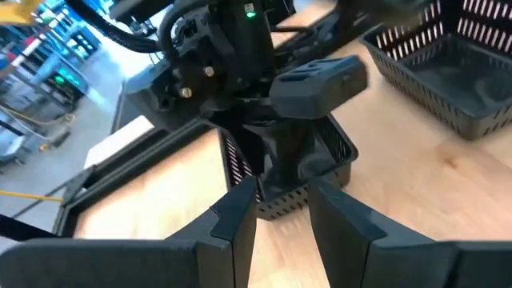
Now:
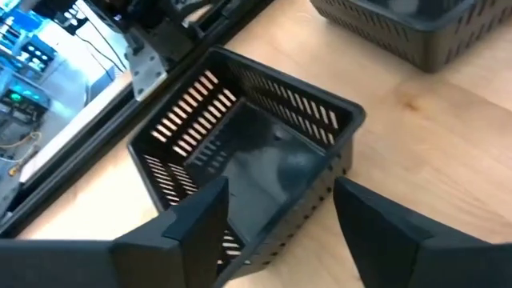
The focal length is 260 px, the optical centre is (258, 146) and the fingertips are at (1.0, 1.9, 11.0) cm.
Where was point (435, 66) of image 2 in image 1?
[475, 136]
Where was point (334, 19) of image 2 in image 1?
[390, 78]
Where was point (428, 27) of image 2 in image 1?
[473, 112]
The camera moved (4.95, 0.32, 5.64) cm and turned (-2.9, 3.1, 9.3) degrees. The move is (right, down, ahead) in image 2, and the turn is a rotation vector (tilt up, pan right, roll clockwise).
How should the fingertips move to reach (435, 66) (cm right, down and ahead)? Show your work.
Match in image 1: (475, 136)
Lens distortion: small
Without the rotation = (475, 136) rotated by (2.9, -3.1, -9.3) degrees = (448, 91)
Parallax in y = 91 − 66 = 25 px
Pixels from centre = 91 − 146 = -55 px
Depth = (focal length × move down − pixels from centre × move ahead) ÷ parallax = (260 × 0.32 − (-55) × 5.64) ÷ 25 = (83.2 − (-310.2)) ÷ 25 = 393.4 ÷ 25 = 15.7 cm
Right of the camera ≈ 10.9 cm
Down from the camera ≈ -4.9 cm
From the fingertips = (right, down, depth) − fingertips = (10.9, -4.9, 15.7) − (1.0, 1.9, 11.0) = (9.9, -6.8, 4.7) cm
Between the fingers? no
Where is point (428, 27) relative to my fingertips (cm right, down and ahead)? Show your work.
Match in image 1: (473, 112)
Lens distortion: small
Without the rotation = (473, 112) rotated by (2.9, -3.1, -9.3) degrees = (444, 68)
Parallax in y = 68 − 27 = 41 px
Pixels from centre = 68 − 146 = -78 px
Depth = (focal length × move down − pixels from centre × move ahead) ÷ parallax = (260 × 0.32 − (-78) × 5.64) ÷ 41 = (83.2 − (-439.92)) ÷ 41 = 523.12 ÷ 41 = 12.8 cm
Right of the camera ≈ 8.5 cm
Down from the camera ≈ -6.0 cm
From the fingertips = (right, down, depth) − fingertips = (8.5, -6.0, 12.8) − (1.0, 1.9, 11.0) = (7.5, -7.9, 1.8) cm
Between the fingers? no
